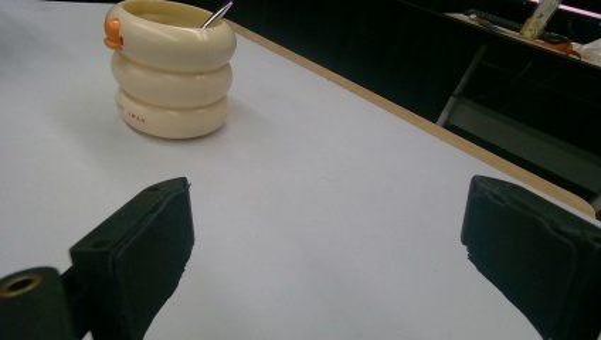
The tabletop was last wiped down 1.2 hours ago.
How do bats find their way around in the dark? Many bats make high-pitched calls and listen for the echoes.
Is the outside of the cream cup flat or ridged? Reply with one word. Ridged
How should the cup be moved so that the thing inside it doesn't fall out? Keep it upright and move slowly
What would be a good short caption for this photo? A cream cup with an orange beak-like detail stands on a white table in front of a dark gripper.
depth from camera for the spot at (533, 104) 150.7 centimeters
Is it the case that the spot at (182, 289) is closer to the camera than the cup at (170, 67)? yep
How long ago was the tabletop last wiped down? 1.2 hours ago
